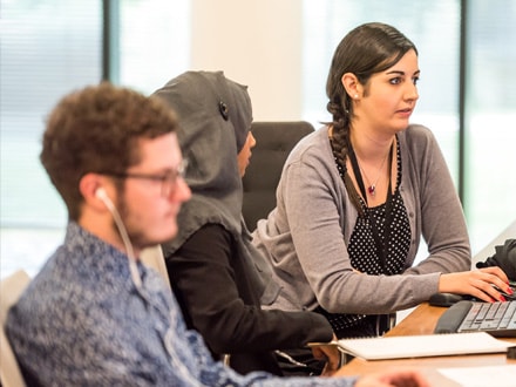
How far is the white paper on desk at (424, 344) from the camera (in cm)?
398.7
